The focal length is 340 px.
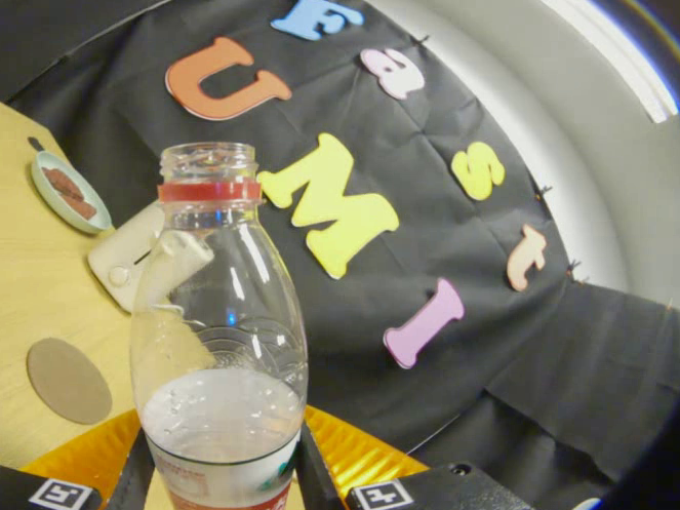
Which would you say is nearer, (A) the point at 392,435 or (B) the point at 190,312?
(B) the point at 190,312

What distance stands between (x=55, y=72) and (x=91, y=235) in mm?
778

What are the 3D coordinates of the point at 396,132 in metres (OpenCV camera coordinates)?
(0.206, -0.433, 1.001)

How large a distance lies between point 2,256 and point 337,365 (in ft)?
2.645

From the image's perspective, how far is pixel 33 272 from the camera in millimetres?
262

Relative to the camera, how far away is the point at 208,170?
0.288 feet

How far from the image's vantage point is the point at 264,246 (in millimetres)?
100

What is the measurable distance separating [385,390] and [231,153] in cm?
96.5

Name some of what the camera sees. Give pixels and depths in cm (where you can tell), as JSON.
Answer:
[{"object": "orange-yellow ribbed mat", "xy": [89, 454], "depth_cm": 6.9}, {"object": "small oval dish", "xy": [69, 190], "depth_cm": 45.1}, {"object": "black cloth wall", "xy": [460, 325], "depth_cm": 101.6}, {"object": "round brown coaster", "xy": [67, 379], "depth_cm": 20.9}, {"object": "clear plastic bottle", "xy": [220, 345]}]

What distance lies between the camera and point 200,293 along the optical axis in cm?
8.6

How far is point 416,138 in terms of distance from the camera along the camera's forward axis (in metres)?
1.029

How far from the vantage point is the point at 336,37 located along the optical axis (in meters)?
0.990

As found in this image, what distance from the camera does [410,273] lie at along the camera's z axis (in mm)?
962

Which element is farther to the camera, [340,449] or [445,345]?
[445,345]

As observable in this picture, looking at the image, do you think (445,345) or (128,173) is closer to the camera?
(128,173)

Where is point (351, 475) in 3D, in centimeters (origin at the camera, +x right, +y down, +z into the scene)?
(1.1, 7.6, 8.4)

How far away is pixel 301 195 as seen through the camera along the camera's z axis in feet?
2.816

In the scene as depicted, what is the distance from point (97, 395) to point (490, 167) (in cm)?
134.4
